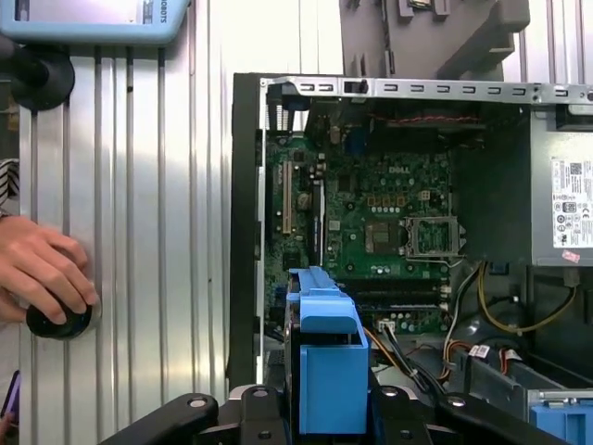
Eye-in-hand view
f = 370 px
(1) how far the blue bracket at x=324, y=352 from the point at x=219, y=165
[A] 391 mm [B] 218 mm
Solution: A
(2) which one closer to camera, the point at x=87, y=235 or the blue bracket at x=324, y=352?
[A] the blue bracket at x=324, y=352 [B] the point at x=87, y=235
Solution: A
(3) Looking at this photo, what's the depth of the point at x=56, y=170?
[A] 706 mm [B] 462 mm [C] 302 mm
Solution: B
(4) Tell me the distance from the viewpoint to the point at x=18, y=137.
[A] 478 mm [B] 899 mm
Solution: A
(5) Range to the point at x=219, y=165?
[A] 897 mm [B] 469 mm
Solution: B
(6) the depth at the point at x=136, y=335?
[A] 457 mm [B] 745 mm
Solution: A
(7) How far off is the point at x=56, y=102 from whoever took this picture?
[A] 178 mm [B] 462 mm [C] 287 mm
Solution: B
